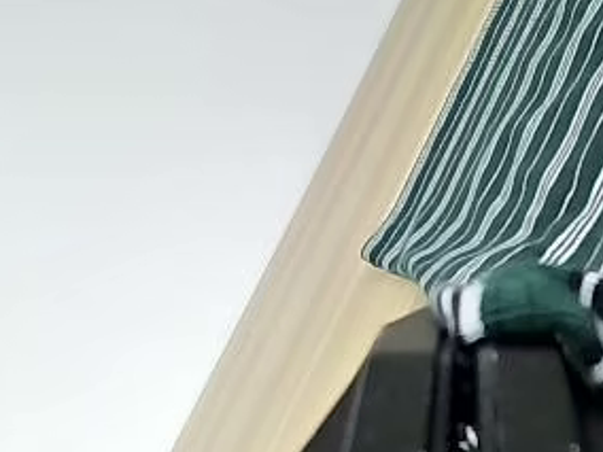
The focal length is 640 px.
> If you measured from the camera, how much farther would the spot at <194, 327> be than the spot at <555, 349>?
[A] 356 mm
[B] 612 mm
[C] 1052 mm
B
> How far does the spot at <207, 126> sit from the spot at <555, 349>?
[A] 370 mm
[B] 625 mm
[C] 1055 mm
B
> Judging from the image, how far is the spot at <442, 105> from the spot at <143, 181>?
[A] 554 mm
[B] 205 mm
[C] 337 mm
C
